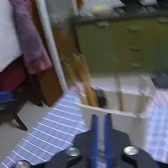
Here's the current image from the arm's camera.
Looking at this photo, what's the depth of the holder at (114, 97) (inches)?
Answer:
It's about 13.3 in away.
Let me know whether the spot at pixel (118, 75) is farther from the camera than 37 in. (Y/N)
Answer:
Y
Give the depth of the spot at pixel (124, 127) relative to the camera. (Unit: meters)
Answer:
Roughly 0.285 m.
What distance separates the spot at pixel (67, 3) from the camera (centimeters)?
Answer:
Somewhere near 165.2 cm.
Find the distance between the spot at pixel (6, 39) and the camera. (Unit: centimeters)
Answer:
It's roughly 118.4 cm from the lens.
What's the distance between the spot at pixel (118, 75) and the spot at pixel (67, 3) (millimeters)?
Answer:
The distance is about 1063 mm.
